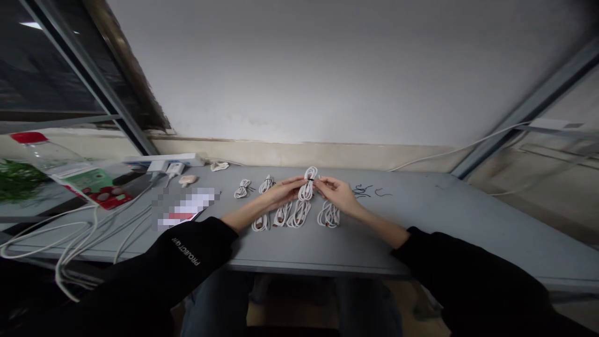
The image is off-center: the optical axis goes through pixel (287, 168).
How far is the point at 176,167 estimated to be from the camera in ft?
1.660

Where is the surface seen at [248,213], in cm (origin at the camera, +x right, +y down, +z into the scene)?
(-7.5, 11.3, 28.2)

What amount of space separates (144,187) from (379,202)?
65.4 cm

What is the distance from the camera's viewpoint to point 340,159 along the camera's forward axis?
1.785ft

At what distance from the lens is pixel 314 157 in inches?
21.17

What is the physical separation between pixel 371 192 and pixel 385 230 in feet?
0.663

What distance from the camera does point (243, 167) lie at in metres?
0.565

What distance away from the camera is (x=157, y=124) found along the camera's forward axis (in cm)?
50.5

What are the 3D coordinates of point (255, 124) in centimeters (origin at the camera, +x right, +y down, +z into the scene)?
(-10.6, -19.1, 48.2)

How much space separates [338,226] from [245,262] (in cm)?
20.3

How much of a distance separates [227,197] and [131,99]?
49.0 cm

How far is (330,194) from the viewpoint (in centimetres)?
30.0

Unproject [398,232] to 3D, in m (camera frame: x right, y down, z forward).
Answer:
(0.183, 0.139, 0.243)

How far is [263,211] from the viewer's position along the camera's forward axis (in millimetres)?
304

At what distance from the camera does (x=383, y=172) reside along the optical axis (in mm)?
558

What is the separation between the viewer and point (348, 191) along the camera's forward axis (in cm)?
29.8
